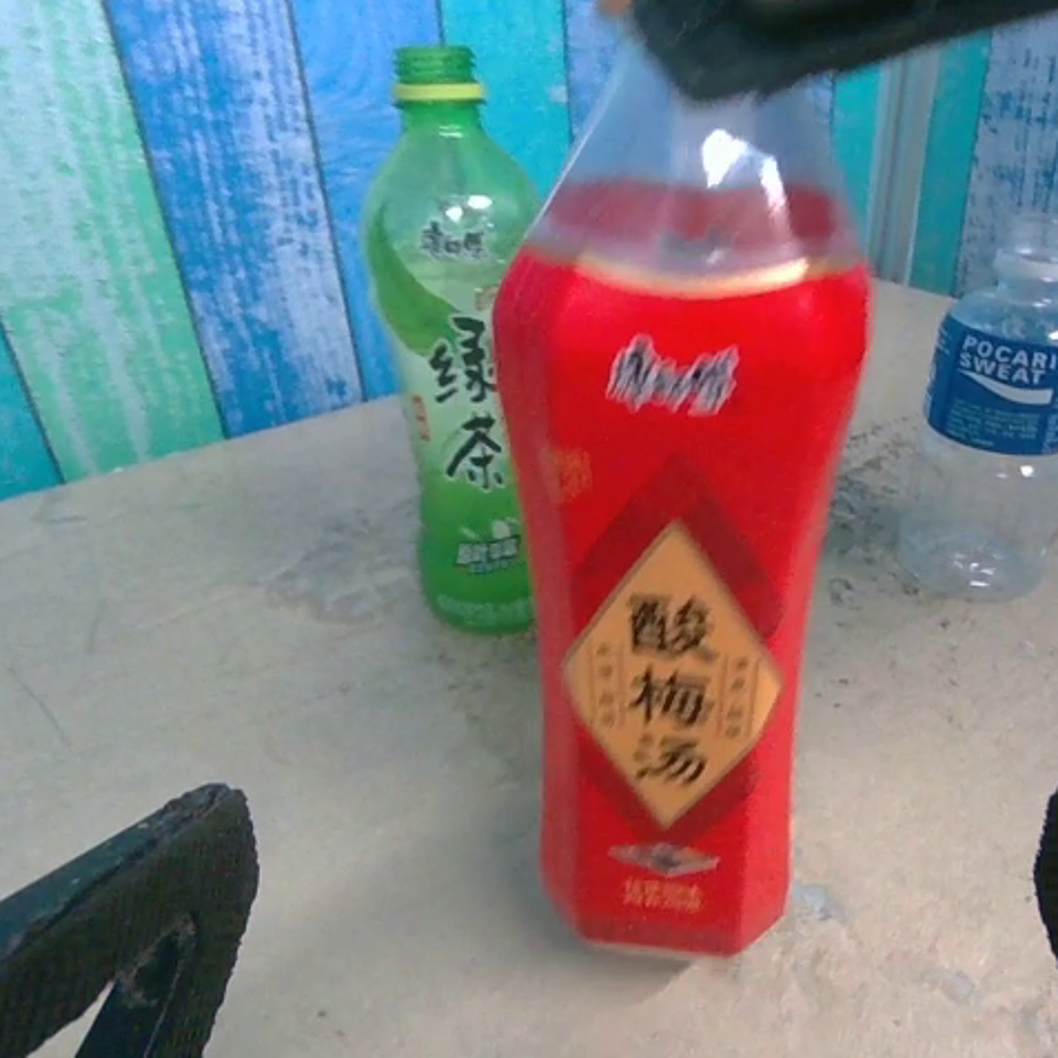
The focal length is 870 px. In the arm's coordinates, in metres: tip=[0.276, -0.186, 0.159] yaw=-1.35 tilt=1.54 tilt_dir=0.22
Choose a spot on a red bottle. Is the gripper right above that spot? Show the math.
Red bottle: at (690, 571)
Spot straight below the gripper: below the picture
Error right in the picture ≈ 0.008 m
Error up in the picture ≈ 0.053 m
Picture right, in the arm's axes = (cos(yaw), sin(yaw)) = (cos(-1.35), sin(-1.35)) = (0.219, -0.976)
Picture up, in the arm's axes = (-sin(yaw), cos(yaw)) = (0.976, 0.219)
Move = error right * picture right + error up * picture up = 0.008 * (0.219, -0.976) + 0.053 * (0.976, 0.219) = (0.053, 0.004) m
Target = tip + move = (0.276, -0.186) + (0.053, 0.004) = (0.329, -0.182) m
Distance to move = sqrt(0.053^2 + 0.004^2) = 0.053 m
Lined up (within 0.02 m)? 0.053 >= 0.02, so no
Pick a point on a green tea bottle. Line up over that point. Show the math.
Green tea bottle: at (458, 349)
Spot straight below the gripper: below the picture
Error right in the picture ≈ -0.065 m
Error up in the picture ≈ 0.228 m
Picture right, in the arm's axes = (cos(yaw), sin(yaw)) = (cos(-1.35), sin(-1.35)) = (0.219, -0.976)
Picture up, in the arm's axes = (-sin(yaw), cos(yaw)) = (0.976, 0.219)
Move = error right * picture right + error up * picture up = -0.065 * (0.219, -0.976) + 0.228 * (0.976, 0.219) = (0.208, 0.113) m
Target = tip + move = (0.276, -0.186) + (0.208, 0.113) = (0.484, -0.073) m
Distance to move = sqrt(0.208^2 + 0.113^2) = 0.237 m
Lined up before moving (within 0.02 m)? 0.237 >= 0.02, so no
